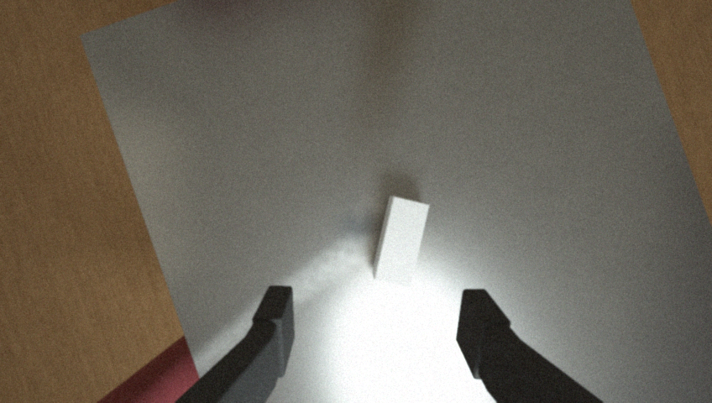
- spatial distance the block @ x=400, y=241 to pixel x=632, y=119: 369 mm
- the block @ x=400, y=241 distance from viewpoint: 345 mm
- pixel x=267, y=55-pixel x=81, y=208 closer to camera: pixel x=267, y=55
